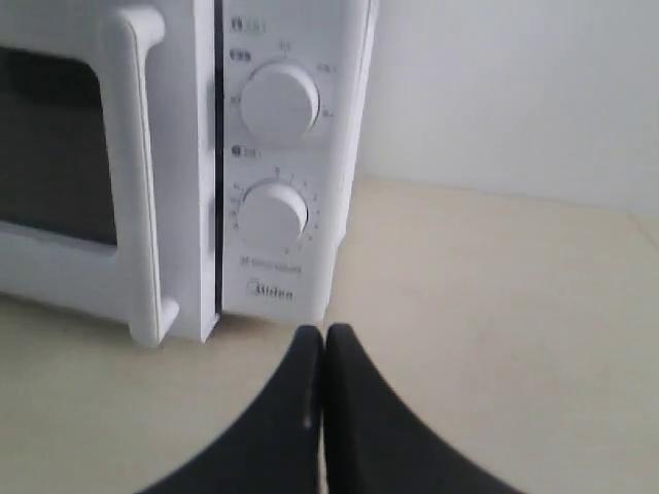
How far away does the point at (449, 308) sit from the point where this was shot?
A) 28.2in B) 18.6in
B
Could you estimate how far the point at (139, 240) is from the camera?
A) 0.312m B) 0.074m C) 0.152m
A
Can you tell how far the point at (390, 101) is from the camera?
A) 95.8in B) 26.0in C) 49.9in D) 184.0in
B
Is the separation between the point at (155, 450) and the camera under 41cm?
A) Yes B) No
A
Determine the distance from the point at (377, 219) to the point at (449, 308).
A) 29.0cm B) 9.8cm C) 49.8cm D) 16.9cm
D
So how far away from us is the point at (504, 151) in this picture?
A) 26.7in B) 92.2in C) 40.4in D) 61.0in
A
